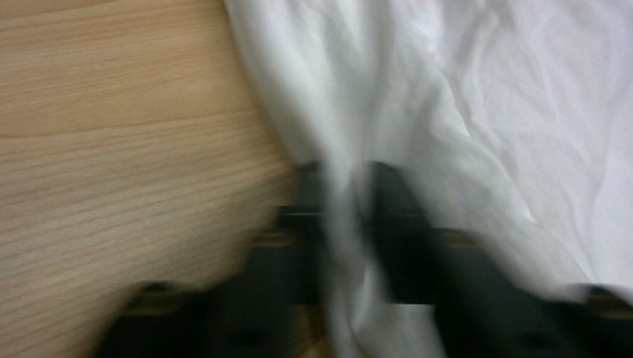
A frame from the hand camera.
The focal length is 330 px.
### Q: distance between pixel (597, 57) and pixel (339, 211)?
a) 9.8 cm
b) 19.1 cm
b)

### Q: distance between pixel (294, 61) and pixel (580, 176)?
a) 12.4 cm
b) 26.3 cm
a)

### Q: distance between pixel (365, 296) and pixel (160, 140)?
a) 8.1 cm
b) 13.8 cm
a)

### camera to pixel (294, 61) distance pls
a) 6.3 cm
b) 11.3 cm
b)

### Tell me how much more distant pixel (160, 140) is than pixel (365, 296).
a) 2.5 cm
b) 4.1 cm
a)

